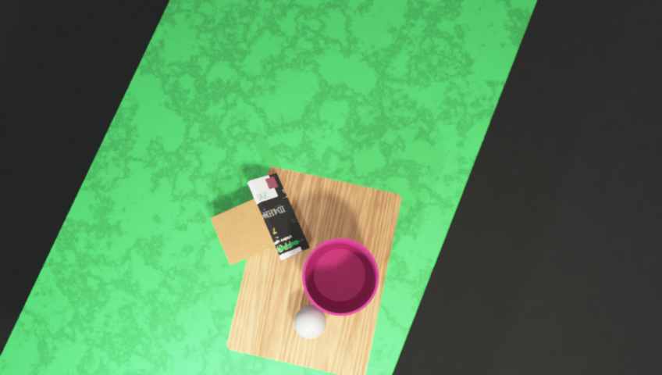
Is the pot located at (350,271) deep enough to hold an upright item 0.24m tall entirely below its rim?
Nope
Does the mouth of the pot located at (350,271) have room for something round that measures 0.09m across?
Yep
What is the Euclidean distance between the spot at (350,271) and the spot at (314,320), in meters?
0.14
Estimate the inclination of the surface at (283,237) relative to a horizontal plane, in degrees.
38
